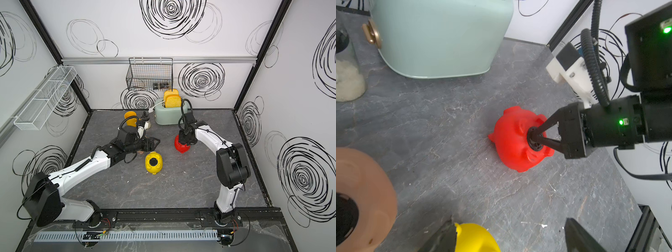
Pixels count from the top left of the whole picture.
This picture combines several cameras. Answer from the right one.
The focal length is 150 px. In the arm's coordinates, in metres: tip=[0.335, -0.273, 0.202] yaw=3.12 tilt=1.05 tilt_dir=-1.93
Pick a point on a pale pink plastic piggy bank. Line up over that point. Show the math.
Pale pink plastic piggy bank: pixel (340, 175)
Spot straight below the gripper: (448, 225)
Gap right in the picture ≈ -0.115 m
Gap up in the picture ≈ 0.037 m
Picture right, in the arm's axes = (cos(yaw), sin(yaw)) = (cos(3.12), sin(3.12)) = (-1.000, 0.022)
Picture up, in the arm's axes = (-sin(yaw), cos(yaw)) = (-0.022, -1.000)
Move = gap right × picture right + gap up × picture up = -0.115 × (-1.000, 0.022) + 0.037 × (-0.022, -1.000) = (0.114, -0.040) m
Goal = tip + move = (0.335, -0.273) + (0.114, -0.040) = (0.449, -0.313) m
Length of the move = √(0.114² + (-0.040)²) = 0.121 m
Lined up to begin with (within 0.02 m)? 0.121 ≥ 0.02, so no
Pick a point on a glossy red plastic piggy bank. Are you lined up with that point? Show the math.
Glossy red plastic piggy bank: pixel (512, 139)
Spot straight below the gripper: (448, 225)
Gap right in the picture ≈ 0.070 m
Gap up in the picture ≈ 0.125 m
Picture right, in the arm's axes = (cos(yaw), sin(yaw)) = (cos(3.12), sin(3.12)) = (-1.000, 0.022)
Picture up, in the arm's axes = (-sin(yaw), cos(yaw)) = (-0.022, -1.000)
Move = gap right × picture right + gap up × picture up = 0.070 × (-1.000, 0.022) + 0.125 × (-0.022, -1.000) = (-0.073, -0.123) m
Goal = tip + move = (0.335, -0.273) + (-0.073, -0.123) = (0.262, -0.396) m
Length of the move = √((-0.073)² + (-0.123)²) = 0.143 m
Lined up (within 0.02 m)? 0.143 ≥ 0.02, so no
